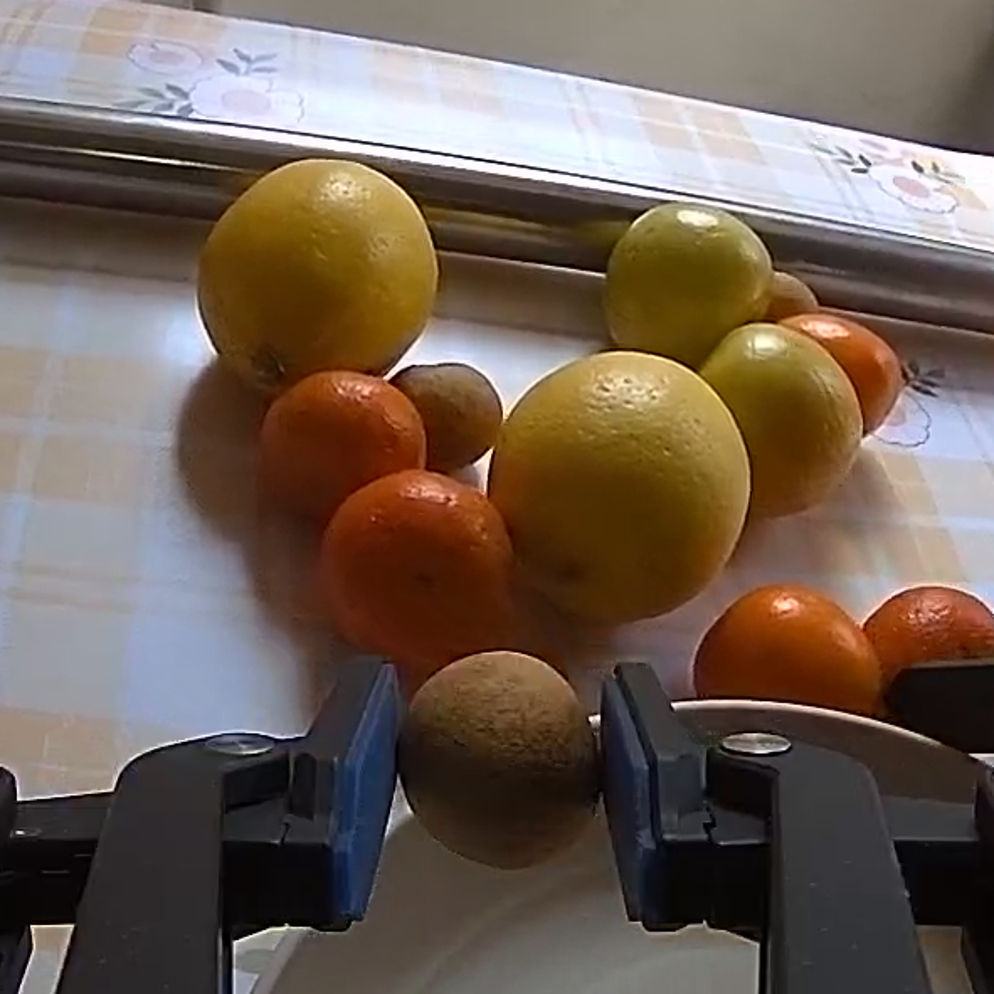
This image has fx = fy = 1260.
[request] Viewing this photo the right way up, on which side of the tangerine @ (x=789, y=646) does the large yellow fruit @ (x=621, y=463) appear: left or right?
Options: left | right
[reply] left
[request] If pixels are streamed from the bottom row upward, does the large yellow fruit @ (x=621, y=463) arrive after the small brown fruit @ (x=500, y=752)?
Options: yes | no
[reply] yes
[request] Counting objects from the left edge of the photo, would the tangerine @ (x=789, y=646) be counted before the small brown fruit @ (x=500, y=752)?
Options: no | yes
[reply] no
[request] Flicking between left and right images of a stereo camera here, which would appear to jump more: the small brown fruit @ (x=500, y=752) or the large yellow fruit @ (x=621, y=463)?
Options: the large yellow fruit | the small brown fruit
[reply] the small brown fruit
